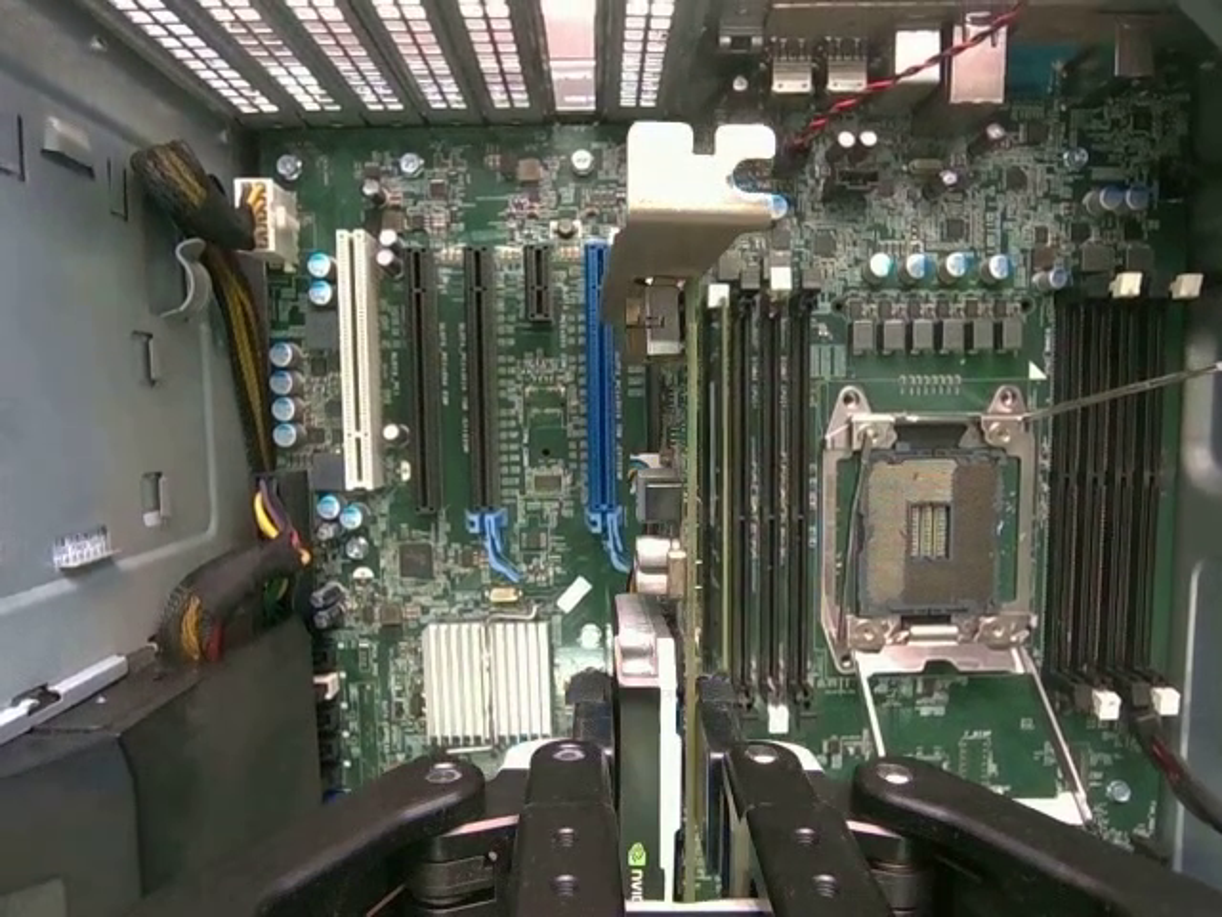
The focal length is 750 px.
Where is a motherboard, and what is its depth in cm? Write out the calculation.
Pixel: (930, 285)
Edge pixels: (279, 455), (1161, 455)
Span in pixels = 1161 - 279 = 882 px
Physical span ≈ 31.2 cm
Distance from the camera = focal length * physical span / span in pixels = 750 * 31.2 / 882 = 26.5 cm
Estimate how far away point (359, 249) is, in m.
0.245
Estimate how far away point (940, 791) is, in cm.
9.5
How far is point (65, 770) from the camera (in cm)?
14.5
